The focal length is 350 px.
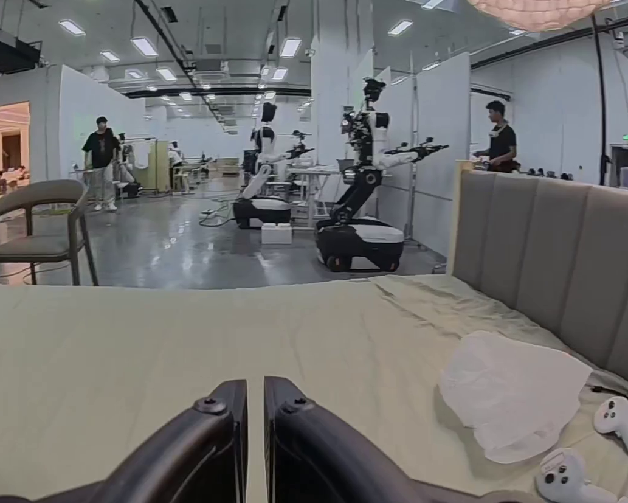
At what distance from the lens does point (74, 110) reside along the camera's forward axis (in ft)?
18.503

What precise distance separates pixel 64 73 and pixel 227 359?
24.938 feet

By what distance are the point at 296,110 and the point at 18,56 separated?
6192 mm

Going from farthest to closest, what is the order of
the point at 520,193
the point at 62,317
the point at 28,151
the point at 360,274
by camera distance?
the point at 28,151, the point at 360,274, the point at 520,193, the point at 62,317

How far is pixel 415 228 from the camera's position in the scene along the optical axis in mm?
3555

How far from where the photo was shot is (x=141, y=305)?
0.819 metres

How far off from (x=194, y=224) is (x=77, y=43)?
19.038 ft

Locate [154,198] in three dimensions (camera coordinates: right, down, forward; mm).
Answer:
(-3304, -1095, 6615)

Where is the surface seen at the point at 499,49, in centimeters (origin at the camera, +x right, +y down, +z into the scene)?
(465.0, -467.5, 669.4)

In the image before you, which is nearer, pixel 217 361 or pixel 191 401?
pixel 191 401

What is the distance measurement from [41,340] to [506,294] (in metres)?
1.152

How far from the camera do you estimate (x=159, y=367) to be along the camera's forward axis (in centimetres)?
56.8

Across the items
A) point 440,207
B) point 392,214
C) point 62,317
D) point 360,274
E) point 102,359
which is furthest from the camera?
point 392,214

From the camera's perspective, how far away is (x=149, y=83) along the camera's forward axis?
681.0 cm

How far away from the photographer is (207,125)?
23.386ft

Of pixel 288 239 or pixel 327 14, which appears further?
pixel 327 14

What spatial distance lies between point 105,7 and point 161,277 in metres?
6.809

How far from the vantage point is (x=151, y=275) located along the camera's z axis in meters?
2.531

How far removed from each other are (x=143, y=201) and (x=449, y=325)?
22.071ft

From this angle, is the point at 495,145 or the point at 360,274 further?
the point at 495,145

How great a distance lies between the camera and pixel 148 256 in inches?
118.08

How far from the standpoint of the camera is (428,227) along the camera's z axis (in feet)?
10.761

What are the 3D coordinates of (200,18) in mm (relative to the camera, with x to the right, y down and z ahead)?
(-2512, -5530, 6640)
